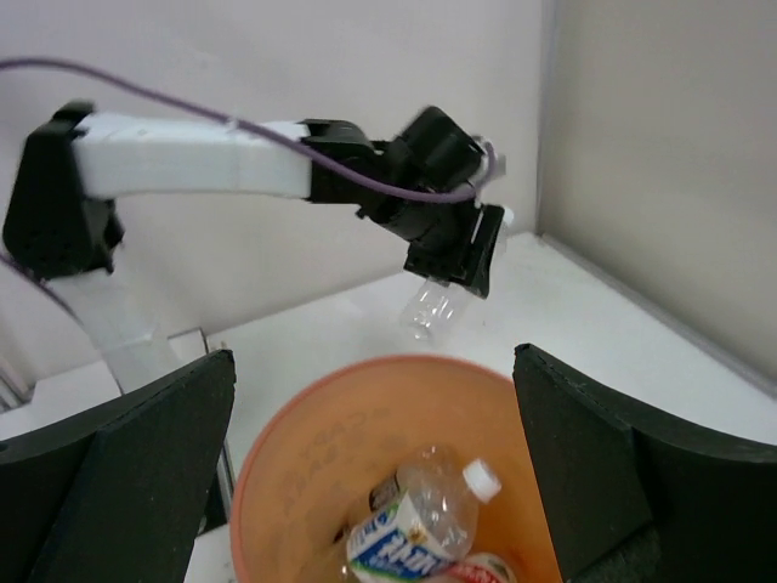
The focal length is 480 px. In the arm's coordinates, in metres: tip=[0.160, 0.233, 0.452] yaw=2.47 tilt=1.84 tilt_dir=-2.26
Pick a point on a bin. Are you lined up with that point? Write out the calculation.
Bin: at (346, 430)
Where the gripper would land if lowered straight down: below the image
Offset right in the image ≈ -0.056 m
Offset up in the image ≈ 0.181 m
Image right, in the arm's axes = (cos(yaw), sin(yaw)) = (cos(2.47), sin(2.47)) = (-0.783, 0.622)
Image up, in the arm's axes = (-sin(yaw), cos(yaw)) = (-0.622, -0.783)
Move = offset right × image right + offset up × image up = -0.056 × (-0.783, 0.622) + 0.181 × (-0.622, -0.783) = (-0.069, -0.177) m
New position = tip + move = (0.160, 0.233) + (-0.069, -0.177) = (0.091, 0.056) m
Distance to move = √((-0.069)² + (-0.177)²) = 0.190 m
Lined up (within 0.02 m)? 0.190 ≥ 0.02, so no
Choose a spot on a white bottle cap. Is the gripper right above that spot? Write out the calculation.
White bottle cap: at (481, 479)
Where the gripper would land if lowered straight down: below the image
Offset right in the image ≈ 0.058 m
Offset up in the image ≈ 0.117 m
Image right, in the arm's axes = (cos(yaw), sin(yaw)) = (cos(2.47), sin(2.47)) = (-0.783, 0.622)
Image up, in the arm's axes = (-sin(yaw), cos(yaw)) = (-0.622, -0.783)
Move = offset right × image right + offset up × image up = 0.058 × (-0.783, 0.622) + 0.117 × (-0.622, -0.783) = (-0.118, -0.056) m
New position = tip + move = (0.160, 0.233) + (-0.118, -0.056) = (0.042, 0.177) m
Distance to move = √((-0.118)² + (-0.056)²) = 0.131 m
Lined up (within 0.02 m)? 0.131 ≥ 0.02, so no
